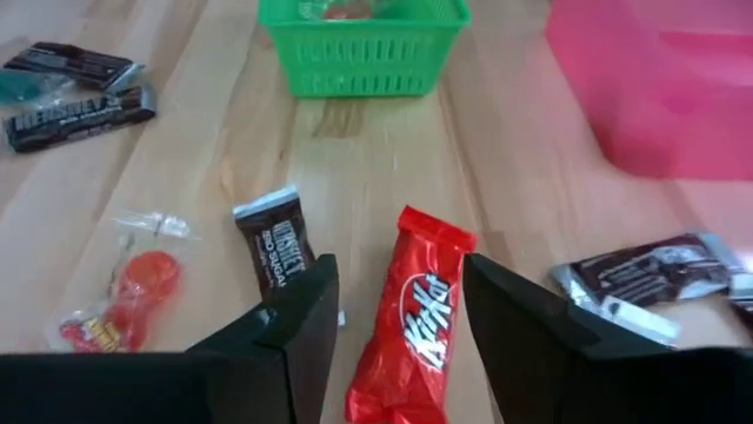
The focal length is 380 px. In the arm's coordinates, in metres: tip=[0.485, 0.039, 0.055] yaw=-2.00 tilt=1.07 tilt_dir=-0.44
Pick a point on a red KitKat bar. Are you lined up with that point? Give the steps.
Red KitKat bar: pixel (414, 317)
Where the gripper would land if lowered vertically: (400, 331)
Gap right in the picture ≈ 0.006 m
Gap up in the picture ≈ 0.006 m
Picture right, in the arm's axes = (cos(yaw), sin(yaw)) = (cos(-2.00), sin(-2.00)) = (-0.416, -0.909)
Picture up, in the arm's axes = (-sin(yaw), cos(yaw)) = (0.909, -0.416)
Move = gap right × picture right + gap up × picture up = 0.006 × (-0.416, -0.909) + 0.006 × (0.909, -0.416) = (0.003, -0.008) m
New position = tip + move = (0.485, 0.039) + (0.003, -0.008) = (0.488, 0.031) m
Distance to move = √(0.003² + (-0.008)²) = 0.009 m
Lined up (within 0.02 m)? 0.009 < 0.02, so yes
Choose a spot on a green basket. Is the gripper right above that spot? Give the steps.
Green basket: pixel (366, 48)
Where the gripper would land if lowered vertically: (400, 331)
Gap right in the picture ≈ -0.016 m
Gap up in the picture ≈ 0.147 m
Picture right, in the arm's axes = (cos(yaw), sin(yaw)) = (cos(-2.00), sin(-2.00)) = (-0.416, -0.909)
Picture up, in the arm's axes = (-sin(yaw), cos(yaw)) = (0.909, -0.416)
Move = gap right × picture right + gap up × picture up = -0.016 × (-0.416, -0.909) + 0.147 × (0.909, -0.416) = (0.140, -0.047) m
New position = tip + move = (0.485, 0.039) + (0.140, -0.047) = (0.625, -0.008) m
Distance to move = √(0.140² + (-0.047)²) = 0.148 m
Lined up (within 0.02 m)? 0.148 ≥ 0.02, so no
